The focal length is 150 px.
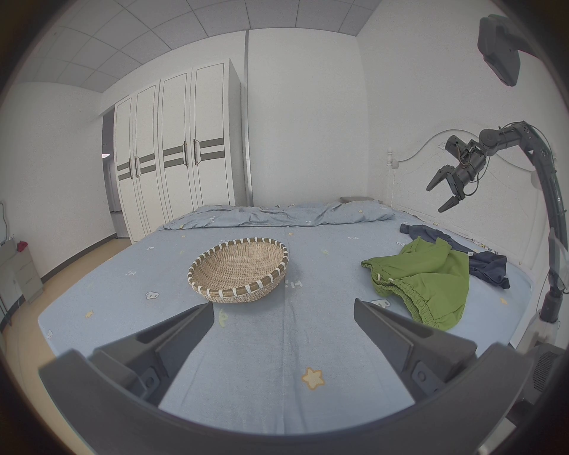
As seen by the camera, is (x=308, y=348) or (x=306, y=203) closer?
(x=308, y=348)

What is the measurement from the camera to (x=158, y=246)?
0.658 m

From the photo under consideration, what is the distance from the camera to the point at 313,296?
1.181 ft

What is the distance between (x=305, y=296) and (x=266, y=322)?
118mm

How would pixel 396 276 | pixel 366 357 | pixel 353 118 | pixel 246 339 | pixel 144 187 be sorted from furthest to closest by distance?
pixel 353 118 > pixel 144 187 > pixel 396 276 > pixel 246 339 > pixel 366 357

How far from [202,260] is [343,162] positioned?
1.916 m

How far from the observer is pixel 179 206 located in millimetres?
1380

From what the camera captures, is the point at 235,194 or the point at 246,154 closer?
the point at 235,194

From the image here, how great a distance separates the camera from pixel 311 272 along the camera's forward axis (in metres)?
0.460

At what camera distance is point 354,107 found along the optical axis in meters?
1.544

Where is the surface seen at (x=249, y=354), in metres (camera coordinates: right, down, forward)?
(-0.061, 0.222, 0.220)

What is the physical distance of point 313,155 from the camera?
1.751 meters

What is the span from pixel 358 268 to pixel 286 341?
1.071ft

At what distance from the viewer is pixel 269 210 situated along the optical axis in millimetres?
987

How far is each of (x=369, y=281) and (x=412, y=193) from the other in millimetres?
1125

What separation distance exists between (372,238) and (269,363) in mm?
671

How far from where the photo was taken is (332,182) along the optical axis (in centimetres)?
185.9

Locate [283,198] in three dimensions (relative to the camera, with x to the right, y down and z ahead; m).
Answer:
(-0.010, -0.375, 1.905)

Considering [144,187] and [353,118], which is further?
[353,118]

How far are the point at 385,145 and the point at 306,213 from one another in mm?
1282

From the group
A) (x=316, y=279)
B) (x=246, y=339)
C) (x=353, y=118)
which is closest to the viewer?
(x=246, y=339)

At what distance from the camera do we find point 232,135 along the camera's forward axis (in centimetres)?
129.5

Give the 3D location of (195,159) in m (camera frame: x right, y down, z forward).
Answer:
(-0.829, -0.637, 1.236)
